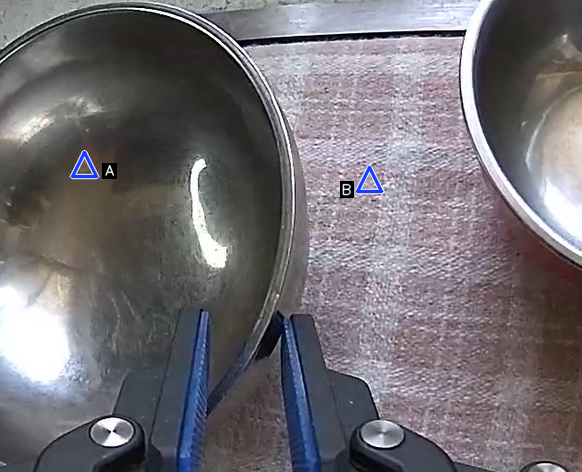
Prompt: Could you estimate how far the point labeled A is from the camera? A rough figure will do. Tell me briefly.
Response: Looks like 177 mm.

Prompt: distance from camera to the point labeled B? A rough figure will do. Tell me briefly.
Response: 198 mm or so.

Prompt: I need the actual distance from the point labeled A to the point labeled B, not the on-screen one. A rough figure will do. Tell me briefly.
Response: About 100 mm.

